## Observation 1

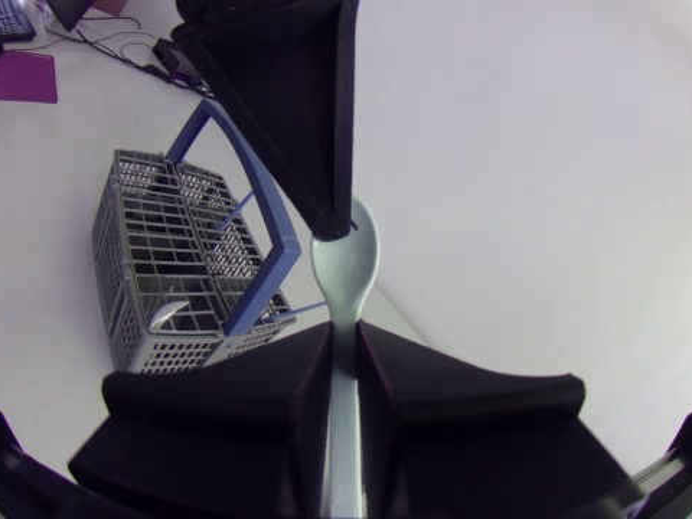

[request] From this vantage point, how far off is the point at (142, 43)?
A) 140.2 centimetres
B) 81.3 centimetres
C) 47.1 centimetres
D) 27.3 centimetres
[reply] B) 81.3 centimetres
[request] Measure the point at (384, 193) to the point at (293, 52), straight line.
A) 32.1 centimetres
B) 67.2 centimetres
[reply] B) 67.2 centimetres
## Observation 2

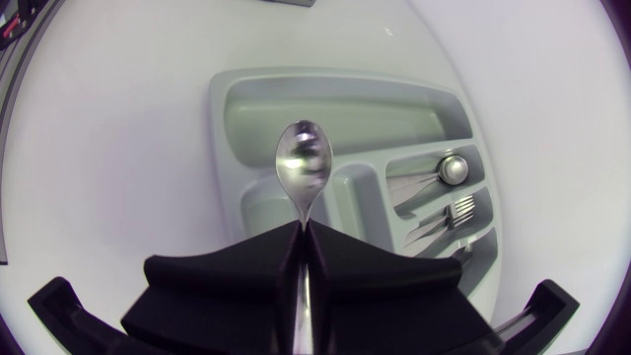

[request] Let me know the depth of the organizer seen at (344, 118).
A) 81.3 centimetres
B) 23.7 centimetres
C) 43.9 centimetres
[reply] B) 23.7 centimetres
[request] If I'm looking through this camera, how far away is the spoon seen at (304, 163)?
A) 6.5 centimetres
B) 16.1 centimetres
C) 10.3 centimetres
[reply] C) 10.3 centimetres
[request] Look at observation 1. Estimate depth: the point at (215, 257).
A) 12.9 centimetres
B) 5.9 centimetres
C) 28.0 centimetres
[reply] C) 28.0 centimetres
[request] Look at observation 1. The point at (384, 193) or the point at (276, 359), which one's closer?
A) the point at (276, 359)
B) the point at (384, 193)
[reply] A) the point at (276, 359)
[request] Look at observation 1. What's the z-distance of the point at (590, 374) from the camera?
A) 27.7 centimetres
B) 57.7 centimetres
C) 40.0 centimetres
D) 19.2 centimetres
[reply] B) 57.7 centimetres
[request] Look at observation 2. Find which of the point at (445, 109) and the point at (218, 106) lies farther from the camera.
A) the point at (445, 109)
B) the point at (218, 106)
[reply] A) the point at (445, 109)
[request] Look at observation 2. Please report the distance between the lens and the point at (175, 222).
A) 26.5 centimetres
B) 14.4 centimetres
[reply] B) 14.4 centimetres
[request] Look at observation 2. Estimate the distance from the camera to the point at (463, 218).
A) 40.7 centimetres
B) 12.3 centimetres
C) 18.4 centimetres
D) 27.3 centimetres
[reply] D) 27.3 centimetres
